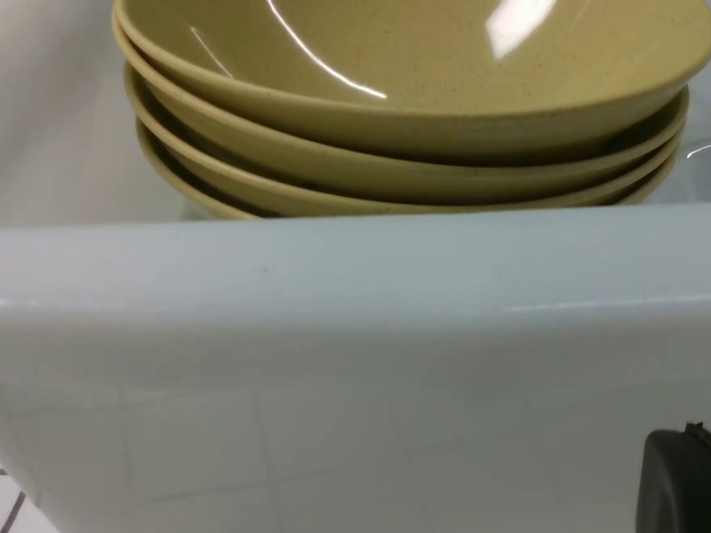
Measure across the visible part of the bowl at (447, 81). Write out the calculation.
Physical span ≈ 15.3 cm
Opposite edges: (176, 82), (685, 82)
Span in pixels = 685 - 176 = 509 px
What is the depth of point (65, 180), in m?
0.242
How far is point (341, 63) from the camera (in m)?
0.360
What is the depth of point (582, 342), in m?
0.119
